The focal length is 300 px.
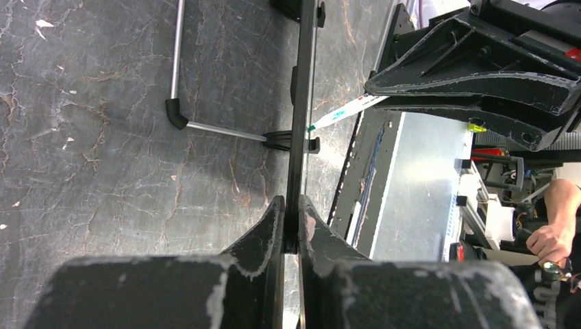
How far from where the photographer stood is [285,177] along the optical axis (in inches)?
13.26

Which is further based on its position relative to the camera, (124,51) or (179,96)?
(179,96)

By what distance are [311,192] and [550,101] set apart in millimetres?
247

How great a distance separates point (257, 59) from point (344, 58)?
0.165 metres

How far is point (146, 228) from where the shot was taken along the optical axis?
0.228m

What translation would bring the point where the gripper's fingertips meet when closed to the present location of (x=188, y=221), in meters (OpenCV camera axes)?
(-0.090, 0.029, 0.103)

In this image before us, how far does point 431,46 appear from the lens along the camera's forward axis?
0.223 m

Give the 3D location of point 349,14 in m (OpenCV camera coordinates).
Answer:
(0.078, -0.220, 0.430)

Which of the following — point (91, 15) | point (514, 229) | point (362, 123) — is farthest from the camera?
point (514, 229)

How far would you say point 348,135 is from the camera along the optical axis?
428mm

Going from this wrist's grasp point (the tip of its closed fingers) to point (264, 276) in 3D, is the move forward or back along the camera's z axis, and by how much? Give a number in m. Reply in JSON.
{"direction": "back", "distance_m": 0.091}

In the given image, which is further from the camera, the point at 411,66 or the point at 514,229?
the point at 514,229

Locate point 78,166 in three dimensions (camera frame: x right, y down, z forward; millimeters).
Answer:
(-145, 0, 197)

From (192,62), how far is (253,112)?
2.95 inches

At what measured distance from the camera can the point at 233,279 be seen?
42 millimetres

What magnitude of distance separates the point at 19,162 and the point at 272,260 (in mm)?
190

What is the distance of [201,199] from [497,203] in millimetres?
1063

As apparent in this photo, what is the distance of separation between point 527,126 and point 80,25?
0.303m

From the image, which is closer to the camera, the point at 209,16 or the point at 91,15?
the point at 91,15

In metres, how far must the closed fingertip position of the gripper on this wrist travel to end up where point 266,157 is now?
0.173

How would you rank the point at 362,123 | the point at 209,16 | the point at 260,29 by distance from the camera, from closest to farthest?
the point at 209,16 < the point at 260,29 < the point at 362,123

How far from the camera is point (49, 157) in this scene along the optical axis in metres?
0.186

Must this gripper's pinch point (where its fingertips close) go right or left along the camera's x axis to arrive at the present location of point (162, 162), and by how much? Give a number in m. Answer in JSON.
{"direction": "left", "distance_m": 0.105}

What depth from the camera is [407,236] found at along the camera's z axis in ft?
1.876

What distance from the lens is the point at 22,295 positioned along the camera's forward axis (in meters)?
0.177

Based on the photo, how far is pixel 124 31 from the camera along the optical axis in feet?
0.711

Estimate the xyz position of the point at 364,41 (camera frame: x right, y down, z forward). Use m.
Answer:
(0.109, -0.195, 0.462)
